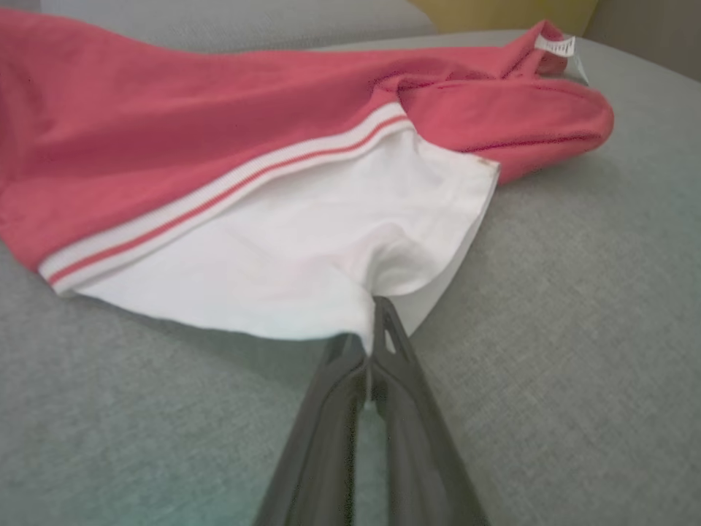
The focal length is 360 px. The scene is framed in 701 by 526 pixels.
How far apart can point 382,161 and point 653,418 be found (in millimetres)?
142

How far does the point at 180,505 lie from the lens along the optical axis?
8.6cm

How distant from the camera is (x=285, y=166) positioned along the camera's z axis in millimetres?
155

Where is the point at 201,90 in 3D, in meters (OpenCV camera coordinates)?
(-0.066, -0.077, 0.164)

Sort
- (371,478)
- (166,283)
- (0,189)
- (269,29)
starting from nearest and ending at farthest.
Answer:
1. (371,478)
2. (166,283)
3. (0,189)
4. (269,29)

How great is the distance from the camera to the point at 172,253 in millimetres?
131

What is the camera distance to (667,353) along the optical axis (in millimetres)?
125

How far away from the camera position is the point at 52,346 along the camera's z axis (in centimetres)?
10.9

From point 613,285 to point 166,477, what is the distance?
0.172 metres

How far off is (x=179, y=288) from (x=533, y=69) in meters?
0.274

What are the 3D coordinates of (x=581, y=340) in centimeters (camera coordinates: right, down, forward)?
(8.5, 2.8, 12.4)

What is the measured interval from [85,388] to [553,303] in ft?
0.519

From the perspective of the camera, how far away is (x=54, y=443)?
0.092 meters

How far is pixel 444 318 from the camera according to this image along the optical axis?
4.89 inches

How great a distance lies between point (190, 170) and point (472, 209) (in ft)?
0.394

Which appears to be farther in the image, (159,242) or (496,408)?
(159,242)

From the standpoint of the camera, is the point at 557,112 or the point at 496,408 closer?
the point at 496,408

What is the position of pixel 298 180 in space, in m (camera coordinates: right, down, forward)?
(-0.022, -0.035, 0.156)

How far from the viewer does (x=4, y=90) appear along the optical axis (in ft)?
0.482

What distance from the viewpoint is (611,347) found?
4.88 inches

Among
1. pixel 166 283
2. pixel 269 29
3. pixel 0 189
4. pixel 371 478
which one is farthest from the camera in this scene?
pixel 269 29

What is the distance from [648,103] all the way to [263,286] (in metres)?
0.345

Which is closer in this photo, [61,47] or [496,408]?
[496,408]
